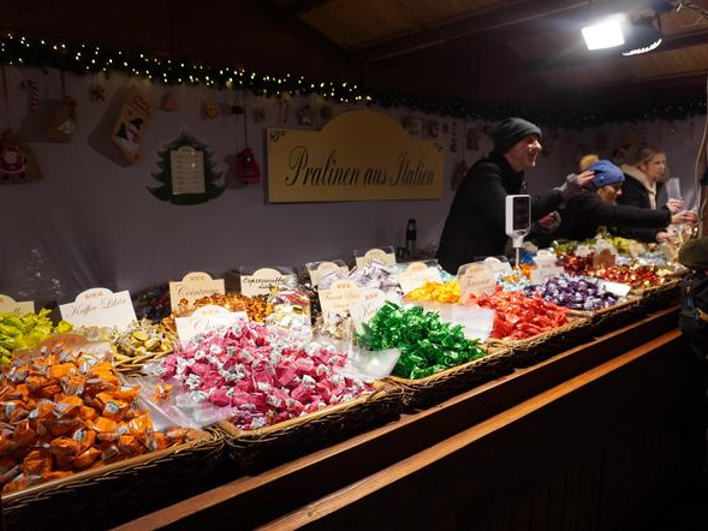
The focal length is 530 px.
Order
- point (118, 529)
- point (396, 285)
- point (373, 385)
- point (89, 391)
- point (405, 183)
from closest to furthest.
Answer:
1. point (118, 529)
2. point (89, 391)
3. point (373, 385)
4. point (396, 285)
5. point (405, 183)

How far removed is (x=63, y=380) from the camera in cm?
104

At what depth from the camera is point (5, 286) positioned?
3.08 meters

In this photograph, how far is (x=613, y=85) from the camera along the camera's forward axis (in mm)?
6106

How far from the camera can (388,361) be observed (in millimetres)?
1390

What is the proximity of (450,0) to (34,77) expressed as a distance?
8.79 feet

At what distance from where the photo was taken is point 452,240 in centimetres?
297

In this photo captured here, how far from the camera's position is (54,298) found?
10.5 ft

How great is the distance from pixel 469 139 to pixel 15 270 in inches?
165

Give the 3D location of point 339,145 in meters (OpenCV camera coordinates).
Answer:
(-0.12, -1.01, 4.49)

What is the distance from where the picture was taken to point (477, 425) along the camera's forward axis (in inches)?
55.9

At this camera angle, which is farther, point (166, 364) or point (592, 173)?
point (592, 173)

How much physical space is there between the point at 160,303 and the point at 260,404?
205 cm

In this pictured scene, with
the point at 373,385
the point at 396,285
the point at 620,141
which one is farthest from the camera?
the point at 620,141

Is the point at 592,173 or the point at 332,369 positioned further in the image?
the point at 592,173

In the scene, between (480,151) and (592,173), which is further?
(480,151)

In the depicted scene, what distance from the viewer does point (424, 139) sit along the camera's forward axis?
5.12 metres

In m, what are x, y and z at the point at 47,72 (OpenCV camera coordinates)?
(-1.79, -1.13, 3.10)

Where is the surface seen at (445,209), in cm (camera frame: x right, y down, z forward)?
(93, -57, 542)

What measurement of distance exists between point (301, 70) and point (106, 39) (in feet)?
4.75

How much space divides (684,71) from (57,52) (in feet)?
19.0

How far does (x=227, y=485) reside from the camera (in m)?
1.00

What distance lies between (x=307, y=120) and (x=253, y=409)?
3.48 m
